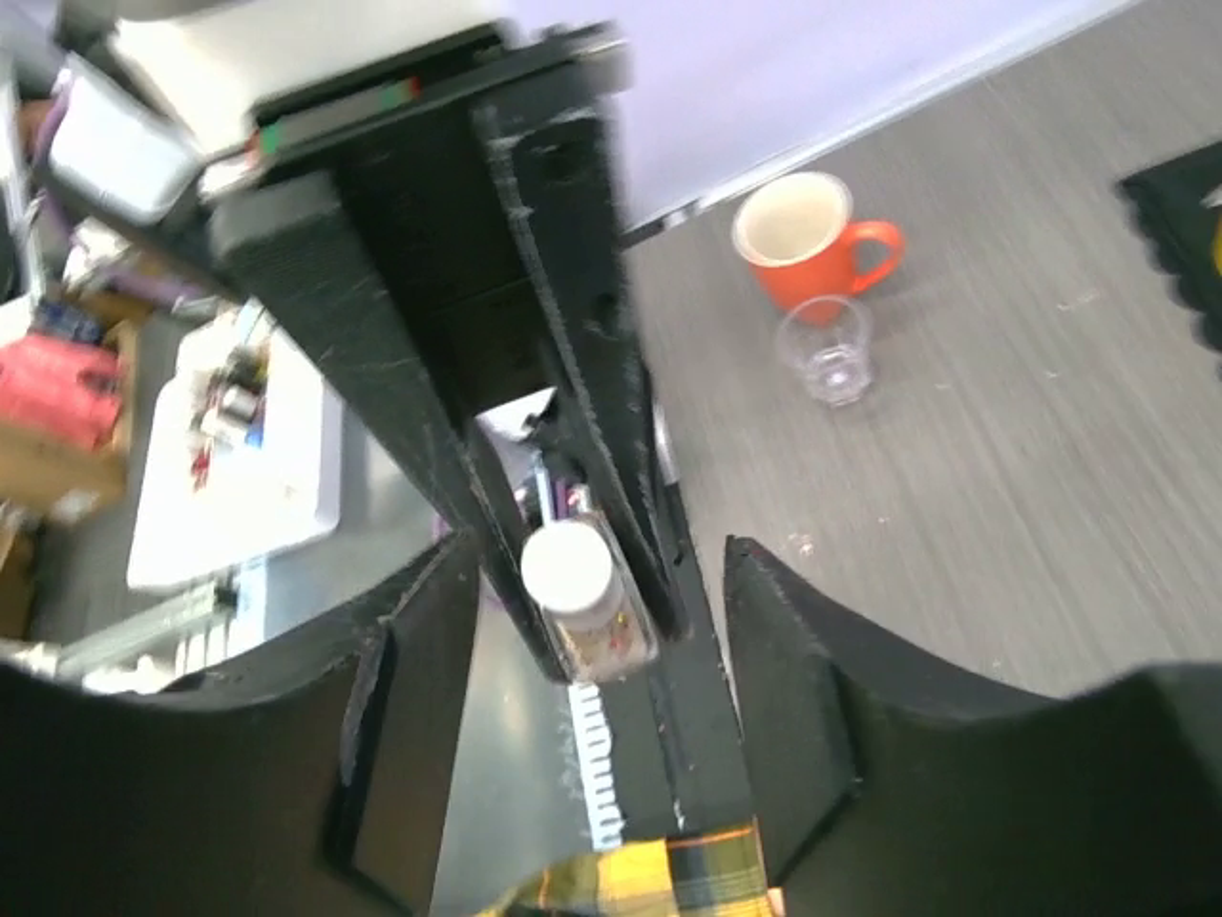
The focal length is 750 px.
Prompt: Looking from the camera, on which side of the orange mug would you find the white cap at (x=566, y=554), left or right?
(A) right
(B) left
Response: (B)

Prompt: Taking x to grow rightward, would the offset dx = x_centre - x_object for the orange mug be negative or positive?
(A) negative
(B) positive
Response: (A)

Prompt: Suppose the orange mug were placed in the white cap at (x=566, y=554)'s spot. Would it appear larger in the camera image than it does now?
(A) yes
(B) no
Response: (A)

